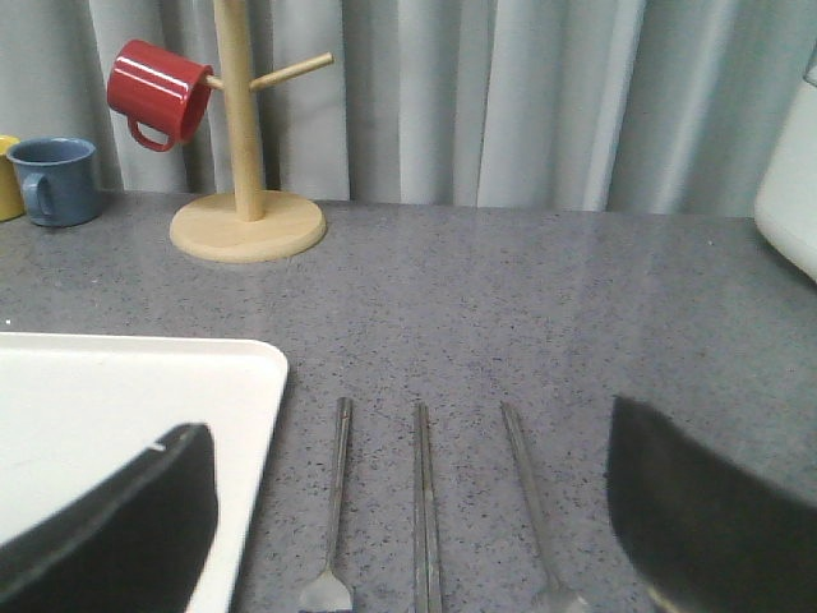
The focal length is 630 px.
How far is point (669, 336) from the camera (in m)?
0.49
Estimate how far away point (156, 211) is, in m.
0.65
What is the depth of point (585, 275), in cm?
57.5
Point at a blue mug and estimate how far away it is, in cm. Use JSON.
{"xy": [52, 166], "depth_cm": 57.5}
